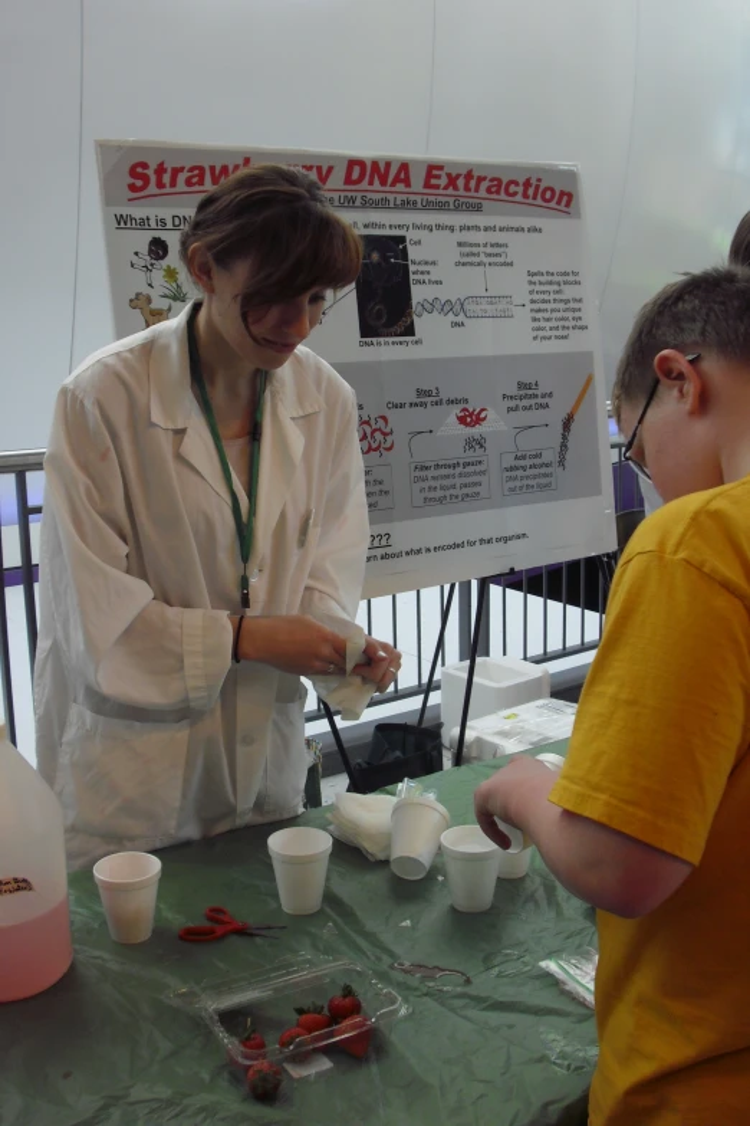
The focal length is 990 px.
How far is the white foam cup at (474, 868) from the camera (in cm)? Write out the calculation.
Edges: (471, 824), (471, 913)
True size across the view: about 12.7 cm
Apparent size = 913 - 824 = 89 px
Depth = focal length * true size / apparent size = 990 * 12.7 / 89 = 141.3 cm
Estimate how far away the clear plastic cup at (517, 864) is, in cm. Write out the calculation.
Edges: (499, 864), (530, 864)
True size across the view: about 4.7 cm
Apparent size = 530 - 499 = 31 px
Depth = focal length * true size / apparent size = 990 * 4.7 / 31 = 150.1 cm
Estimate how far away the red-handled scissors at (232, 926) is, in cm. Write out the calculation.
Edges: (179, 939), (283, 925)
True size across the view: about 14.5 cm
Apparent size = sqrt((283 - 179)^2 + (939 - 925)^2) = 105 px
Depth = focal length * true size / apparent size = 990 * 14.5 / 105 = 136.7 cm
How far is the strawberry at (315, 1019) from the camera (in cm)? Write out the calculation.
Edges: (296, 1022), (331, 1022)
True size across the view: about 4.1 cm
Apparent size = 331 - 296 = 35 px
Depth = focal length * true size / apparent size = 990 * 4.1 / 35 = 116.0 cm
